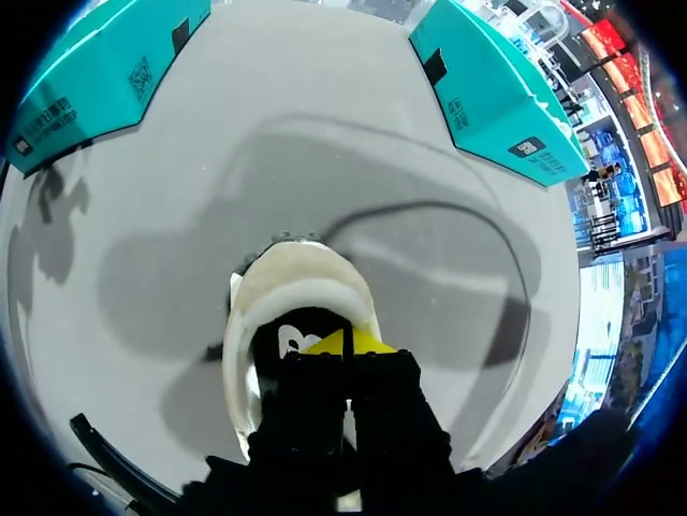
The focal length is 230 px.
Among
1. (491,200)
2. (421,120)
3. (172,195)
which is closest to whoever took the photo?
(172,195)

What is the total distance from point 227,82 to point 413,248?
27.9cm

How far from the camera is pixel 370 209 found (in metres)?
0.21

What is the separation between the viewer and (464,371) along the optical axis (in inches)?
8.77

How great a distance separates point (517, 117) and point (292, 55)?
29.2 cm

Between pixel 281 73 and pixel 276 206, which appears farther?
pixel 281 73

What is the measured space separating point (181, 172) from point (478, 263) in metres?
0.34

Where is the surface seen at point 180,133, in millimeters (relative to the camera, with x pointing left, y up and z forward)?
(163, 113, 160)

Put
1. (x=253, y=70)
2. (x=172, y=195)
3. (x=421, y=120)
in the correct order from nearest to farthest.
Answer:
1. (x=172, y=195)
2. (x=253, y=70)
3. (x=421, y=120)

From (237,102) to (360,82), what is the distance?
154mm

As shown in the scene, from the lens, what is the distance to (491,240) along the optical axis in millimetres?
265

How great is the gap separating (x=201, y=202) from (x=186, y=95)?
144 millimetres

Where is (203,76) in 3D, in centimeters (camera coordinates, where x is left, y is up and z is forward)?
(16.9, 20.3, 17.2)

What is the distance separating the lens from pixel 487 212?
271 millimetres

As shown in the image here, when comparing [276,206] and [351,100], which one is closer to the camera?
[276,206]

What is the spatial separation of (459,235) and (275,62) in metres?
0.31

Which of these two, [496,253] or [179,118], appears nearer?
[179,118]

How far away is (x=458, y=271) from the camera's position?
0.24 meters

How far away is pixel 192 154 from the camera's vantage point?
0.16 metres

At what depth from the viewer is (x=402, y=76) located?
26.5 cm

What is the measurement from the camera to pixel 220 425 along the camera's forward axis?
13.4 cm

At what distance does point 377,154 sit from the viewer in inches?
8.79

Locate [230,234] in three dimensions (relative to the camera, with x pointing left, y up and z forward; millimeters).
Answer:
(94, 11, 167)
